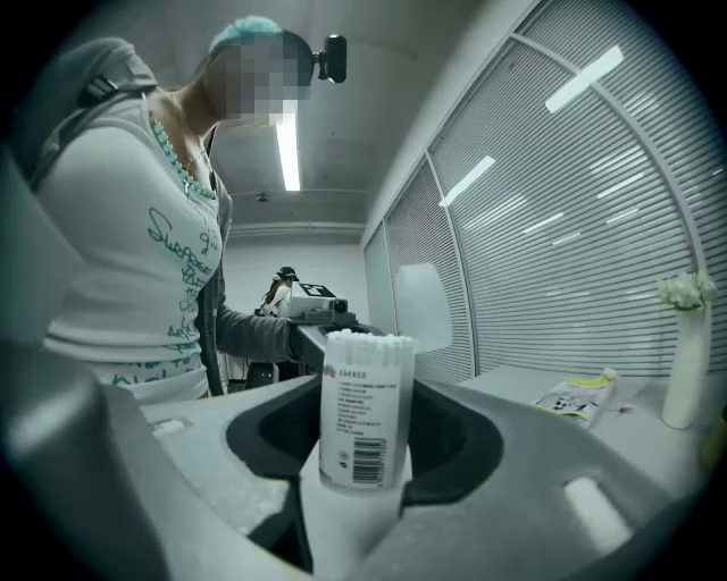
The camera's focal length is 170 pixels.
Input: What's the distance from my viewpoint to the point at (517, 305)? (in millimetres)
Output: It's about 693 millimetres away.
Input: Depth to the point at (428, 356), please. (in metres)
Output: Close to 1.460 metres.
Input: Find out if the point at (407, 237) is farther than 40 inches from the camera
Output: Yes.
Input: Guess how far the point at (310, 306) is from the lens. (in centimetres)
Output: 24.2 centimetres, roughly.
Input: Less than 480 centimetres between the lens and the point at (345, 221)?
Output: Yes.
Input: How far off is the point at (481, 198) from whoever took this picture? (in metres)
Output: Somewhere near 0.848 metres.
